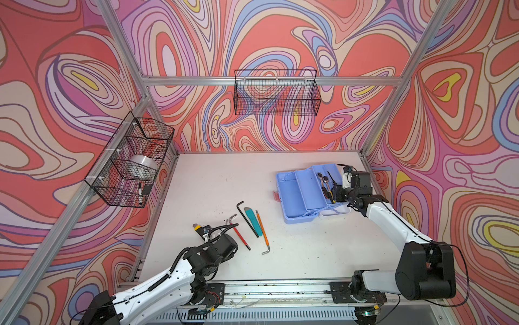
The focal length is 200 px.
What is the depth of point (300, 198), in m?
0.936
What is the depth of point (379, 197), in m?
0.639
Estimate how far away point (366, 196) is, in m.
0.651
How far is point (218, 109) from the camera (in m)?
1.058
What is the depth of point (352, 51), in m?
0.858
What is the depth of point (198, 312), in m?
0.718
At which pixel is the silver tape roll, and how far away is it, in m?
(143, 159), 0.755 m
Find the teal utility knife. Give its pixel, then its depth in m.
(252, 216), 0.955 m
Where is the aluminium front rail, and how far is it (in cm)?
(250, 293), 76.2 cm
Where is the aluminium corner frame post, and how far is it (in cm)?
(443, 10), 72.1 cm
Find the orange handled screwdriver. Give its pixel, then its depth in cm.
(259, 217), 95.2 cm
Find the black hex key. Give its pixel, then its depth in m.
(238, 207), 0.988 m
